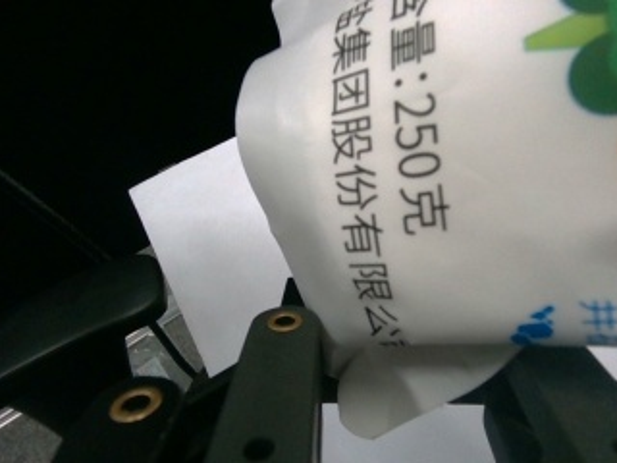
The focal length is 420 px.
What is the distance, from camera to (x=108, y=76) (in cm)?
69.6

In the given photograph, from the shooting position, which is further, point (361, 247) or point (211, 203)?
point (211, 203)

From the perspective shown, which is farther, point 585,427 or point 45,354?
point 45,354

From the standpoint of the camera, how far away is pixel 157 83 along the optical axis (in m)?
0.742

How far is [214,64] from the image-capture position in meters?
0.775

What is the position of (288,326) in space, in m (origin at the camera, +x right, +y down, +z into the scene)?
(-0.003, 0.017, 0.076)

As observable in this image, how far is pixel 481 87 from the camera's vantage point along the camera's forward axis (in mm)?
52

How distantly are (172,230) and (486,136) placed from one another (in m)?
0.308

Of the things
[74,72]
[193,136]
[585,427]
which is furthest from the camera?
[193,136]

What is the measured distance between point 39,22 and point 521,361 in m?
0.747

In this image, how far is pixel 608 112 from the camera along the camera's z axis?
0.046 meters

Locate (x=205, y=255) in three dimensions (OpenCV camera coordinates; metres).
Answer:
(-0.070, 0.017, 0.298)

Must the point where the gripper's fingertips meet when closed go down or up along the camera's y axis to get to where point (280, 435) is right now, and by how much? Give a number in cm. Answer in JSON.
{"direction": "down", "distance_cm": 1.9}

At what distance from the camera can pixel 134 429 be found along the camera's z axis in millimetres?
58

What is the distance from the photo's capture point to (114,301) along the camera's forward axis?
350 millimetres

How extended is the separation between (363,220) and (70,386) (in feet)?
1.272

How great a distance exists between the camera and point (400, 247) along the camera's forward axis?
6.0 cm

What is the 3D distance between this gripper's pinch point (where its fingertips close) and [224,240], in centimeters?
20.7

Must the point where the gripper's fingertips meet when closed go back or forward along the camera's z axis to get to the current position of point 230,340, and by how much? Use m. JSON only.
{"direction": "forward", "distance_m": 0.123}

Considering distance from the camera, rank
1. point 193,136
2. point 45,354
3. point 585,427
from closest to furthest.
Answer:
point 585,427
point 45,354
point 193,136

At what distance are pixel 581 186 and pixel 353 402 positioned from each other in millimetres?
59

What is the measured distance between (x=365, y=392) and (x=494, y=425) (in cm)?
2.4

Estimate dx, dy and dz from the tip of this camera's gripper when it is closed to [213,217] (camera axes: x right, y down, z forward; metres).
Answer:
(-0.091, -0.017, 0.218)

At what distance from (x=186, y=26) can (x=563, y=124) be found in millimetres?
778

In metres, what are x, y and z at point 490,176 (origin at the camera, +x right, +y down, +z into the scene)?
(0.024, -0.007, 0.052)

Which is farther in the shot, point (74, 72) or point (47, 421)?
point (74, 72)

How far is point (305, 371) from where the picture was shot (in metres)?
0.065
